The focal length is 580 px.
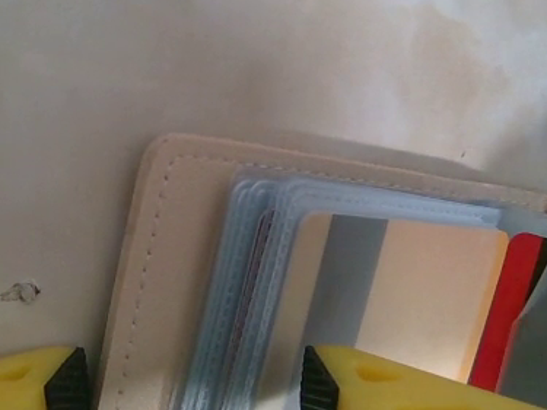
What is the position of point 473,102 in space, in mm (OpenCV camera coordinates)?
(41, -22, 126)

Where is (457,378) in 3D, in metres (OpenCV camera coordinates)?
(0.038, 0.036, 0.131)

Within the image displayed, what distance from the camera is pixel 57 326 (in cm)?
8.7

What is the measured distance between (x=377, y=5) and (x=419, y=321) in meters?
0.061

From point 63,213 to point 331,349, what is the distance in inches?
1.78

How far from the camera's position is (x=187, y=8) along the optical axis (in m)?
0.084

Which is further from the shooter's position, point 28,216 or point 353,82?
point 353,82

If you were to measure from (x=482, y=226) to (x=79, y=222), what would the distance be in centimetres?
8.0

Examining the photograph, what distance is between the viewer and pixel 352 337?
4.29 inches

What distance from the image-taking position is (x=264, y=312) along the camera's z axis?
0.096 m

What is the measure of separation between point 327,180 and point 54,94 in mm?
48

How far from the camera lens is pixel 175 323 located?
0.093m

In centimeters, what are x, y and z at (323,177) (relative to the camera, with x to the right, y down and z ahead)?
(0.9, -0.5, 10.5)

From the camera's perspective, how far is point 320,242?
0.321 ft

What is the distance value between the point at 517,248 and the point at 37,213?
0.098 m

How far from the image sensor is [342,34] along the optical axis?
102mm

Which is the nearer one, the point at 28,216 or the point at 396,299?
the point at 28,216

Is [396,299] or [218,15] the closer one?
[218,15]

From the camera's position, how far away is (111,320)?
9.0 cm

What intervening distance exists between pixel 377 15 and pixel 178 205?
0.051m

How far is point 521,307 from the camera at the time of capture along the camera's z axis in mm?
133
